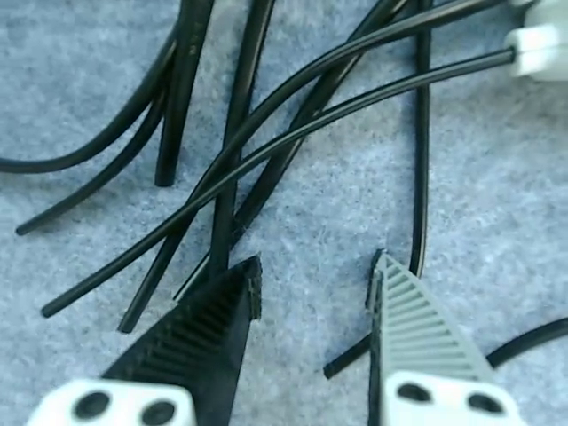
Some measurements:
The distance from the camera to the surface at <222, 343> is 10 centimetres.
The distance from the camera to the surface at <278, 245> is 16 centimetres.
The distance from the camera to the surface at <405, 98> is 14 centimetres.
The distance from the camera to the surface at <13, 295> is 17 centimetres.
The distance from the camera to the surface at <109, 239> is 16 centimetres.
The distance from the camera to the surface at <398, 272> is 12 centimetres.
